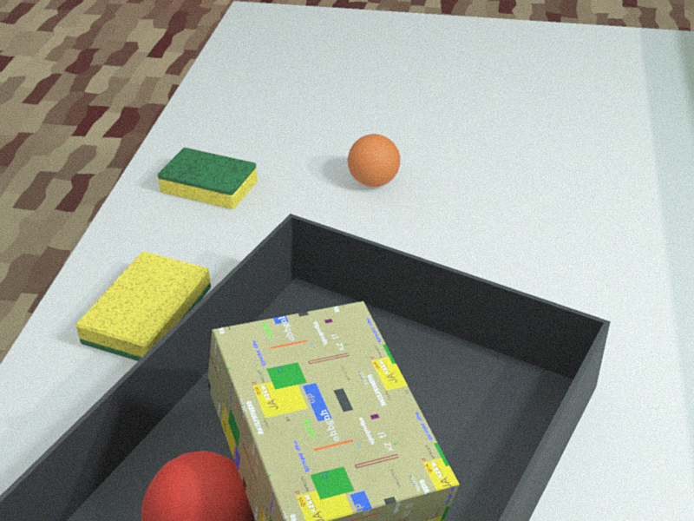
From where the picture was taken, the sponge at (143,305) is about 86.3cm away.
Measured in 3D, the distance from the surface at (673,464) to the sponge at (143,305) is 46.5cm.
Relative to the camera, the ball at (374,160) sits at a depth of 100.4cm.
